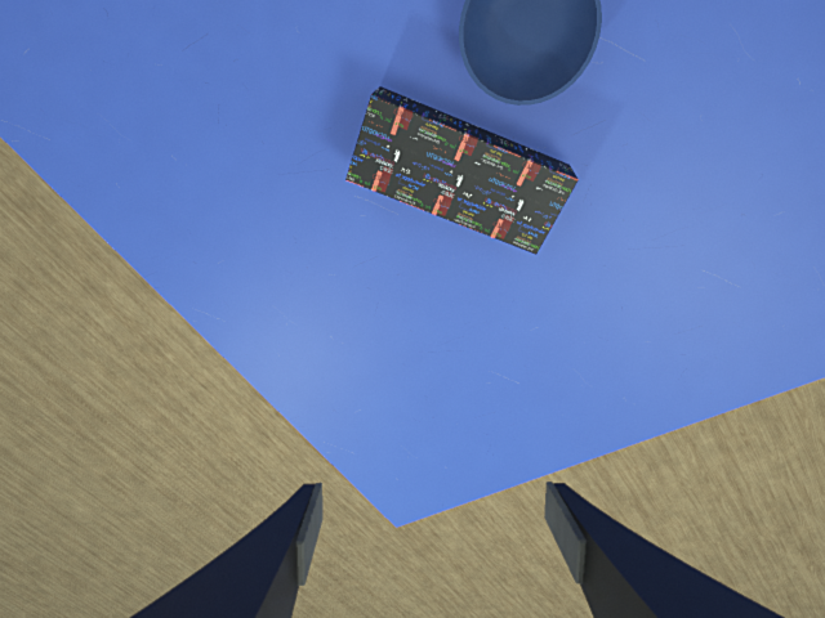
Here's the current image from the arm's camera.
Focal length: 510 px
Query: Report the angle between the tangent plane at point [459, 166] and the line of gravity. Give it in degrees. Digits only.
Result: 90
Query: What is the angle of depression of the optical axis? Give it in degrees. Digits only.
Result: 58
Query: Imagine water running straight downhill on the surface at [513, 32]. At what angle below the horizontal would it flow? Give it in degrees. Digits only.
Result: 0
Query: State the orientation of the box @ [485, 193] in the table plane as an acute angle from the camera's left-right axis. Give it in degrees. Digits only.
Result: 20
